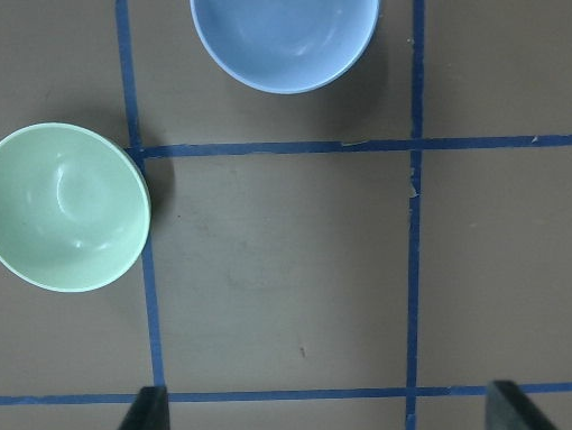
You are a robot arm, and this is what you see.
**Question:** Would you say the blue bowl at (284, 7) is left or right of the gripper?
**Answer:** For the blue bowl at (284, 7), it's left.

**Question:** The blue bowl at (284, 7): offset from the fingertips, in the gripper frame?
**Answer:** Go 0.5 in left, 7.4 in up and 10.8 in forward.

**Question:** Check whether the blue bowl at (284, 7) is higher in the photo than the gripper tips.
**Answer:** Yes.

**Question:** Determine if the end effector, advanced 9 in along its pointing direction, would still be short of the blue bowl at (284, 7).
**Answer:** Yes

